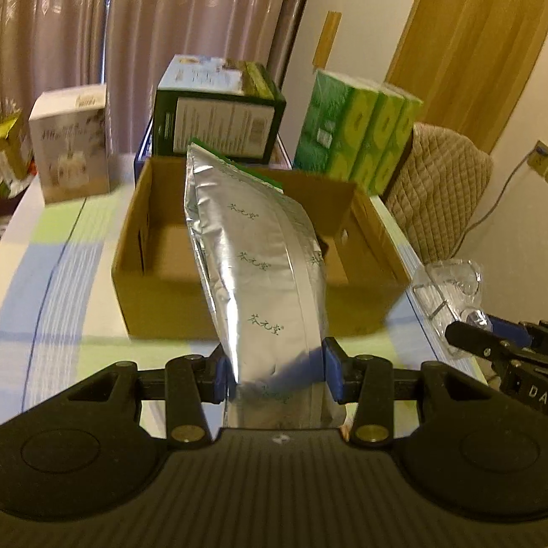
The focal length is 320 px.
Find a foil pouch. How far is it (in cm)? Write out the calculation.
Location: (259, 259)
Endpoints: (205, 295), (323, 273)
Size in pixels = √((323 − 205)² + (295 − 273)²) = 120 px
Actual size ≈ 5.8 cm
Depth = focal length × actual size ÷ size in pixels = 320 × 5.8 ÷ 120 = 15.5 cm
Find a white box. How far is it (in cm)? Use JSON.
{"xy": [67, 120], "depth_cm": 37.2}
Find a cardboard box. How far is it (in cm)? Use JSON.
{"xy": [229, 103], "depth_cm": 42.6}
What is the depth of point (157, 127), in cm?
42.7
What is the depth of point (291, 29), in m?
1.101
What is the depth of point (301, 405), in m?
0.127
